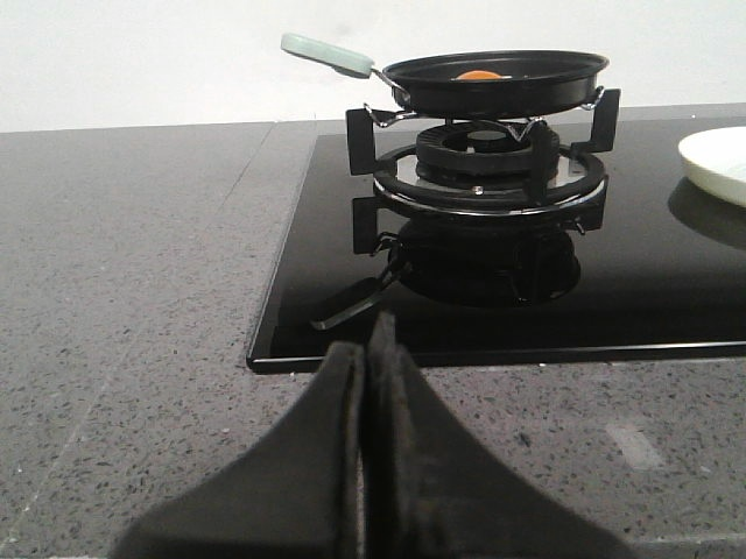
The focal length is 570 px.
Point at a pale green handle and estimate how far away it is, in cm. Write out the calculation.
Location: (347, 63)
Opposite edges: (282, 40), (372, 70)
Size in pixels = √((372 − 282)² + (70 − 40)²) = 95 px
True size ≈ 6.2 cm
Depth = focal length × true size / size in pixels = 570 × 6.2 / 95 = 37.2 cm
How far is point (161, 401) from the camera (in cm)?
23.4
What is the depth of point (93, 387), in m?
0.244
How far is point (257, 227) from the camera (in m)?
0.400
